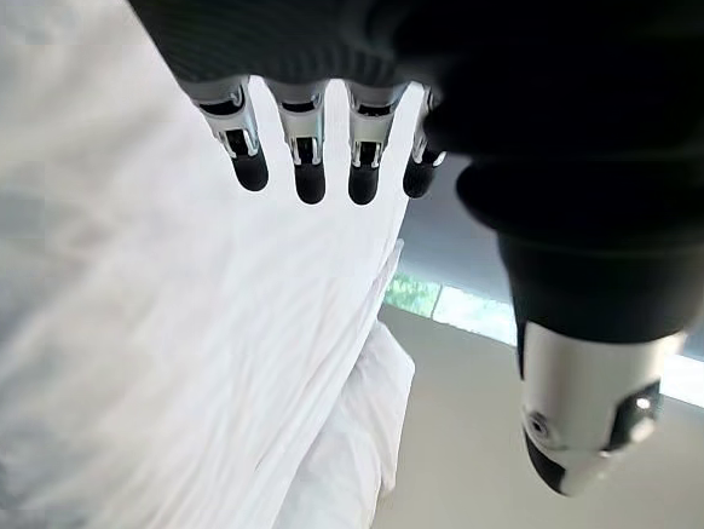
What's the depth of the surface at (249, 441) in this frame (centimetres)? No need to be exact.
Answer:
About 45 cm.
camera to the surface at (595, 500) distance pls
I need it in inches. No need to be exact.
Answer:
About 51 in.
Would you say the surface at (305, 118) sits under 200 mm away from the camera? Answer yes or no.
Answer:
Yes.
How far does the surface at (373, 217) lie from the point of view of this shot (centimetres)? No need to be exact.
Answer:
About 73 cm.
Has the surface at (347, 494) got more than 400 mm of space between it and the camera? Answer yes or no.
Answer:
Yes.
